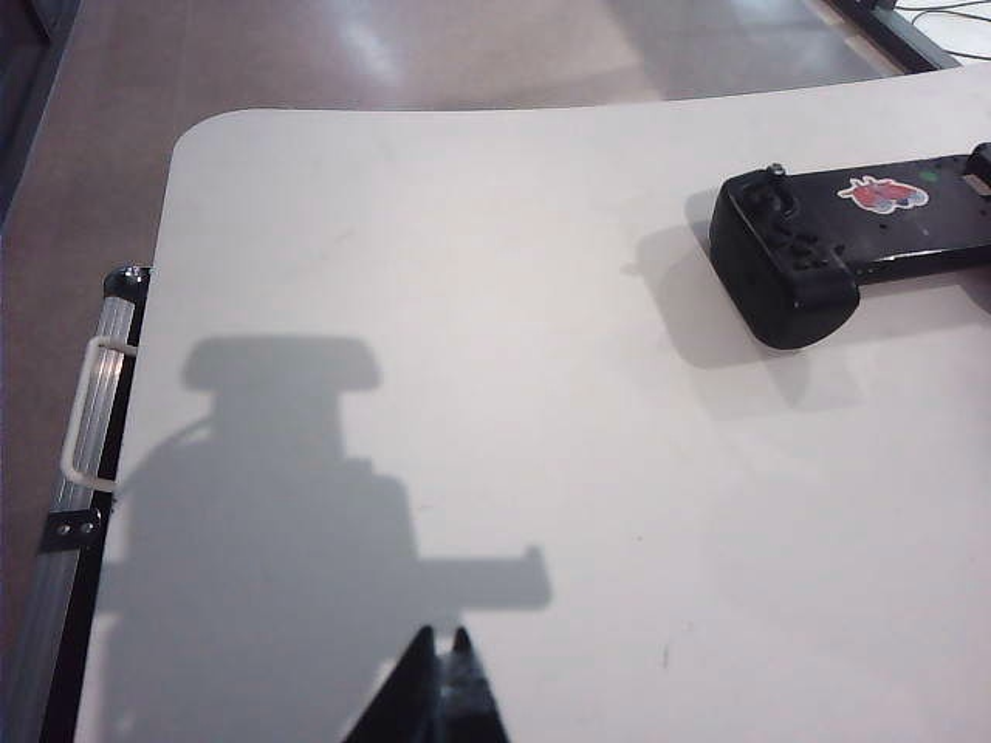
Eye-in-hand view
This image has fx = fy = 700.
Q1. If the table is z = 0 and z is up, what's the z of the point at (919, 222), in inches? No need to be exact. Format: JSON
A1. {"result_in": 1}

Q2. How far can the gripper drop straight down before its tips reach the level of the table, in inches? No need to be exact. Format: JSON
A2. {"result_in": 7}

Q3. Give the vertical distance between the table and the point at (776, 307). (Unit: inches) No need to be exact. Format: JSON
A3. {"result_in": 1}

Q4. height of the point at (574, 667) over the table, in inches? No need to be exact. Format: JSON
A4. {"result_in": 0}

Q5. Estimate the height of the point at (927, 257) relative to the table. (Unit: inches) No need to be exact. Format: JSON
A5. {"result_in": 1}

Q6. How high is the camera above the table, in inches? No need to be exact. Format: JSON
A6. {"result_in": 11}

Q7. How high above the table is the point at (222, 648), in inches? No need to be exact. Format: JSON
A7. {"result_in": 0}

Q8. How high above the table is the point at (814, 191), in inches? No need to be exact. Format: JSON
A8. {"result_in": 1}

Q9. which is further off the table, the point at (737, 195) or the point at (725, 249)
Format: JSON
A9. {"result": "point at (737, 195)"}

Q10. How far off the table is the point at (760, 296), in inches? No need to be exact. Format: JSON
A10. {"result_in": 1}

